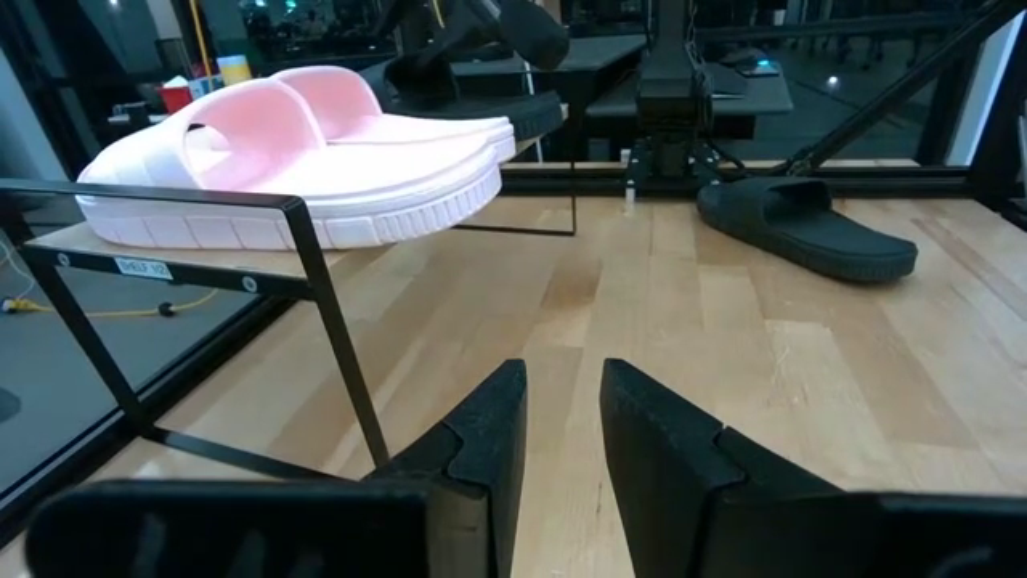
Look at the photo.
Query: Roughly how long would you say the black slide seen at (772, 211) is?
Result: 22 cm.
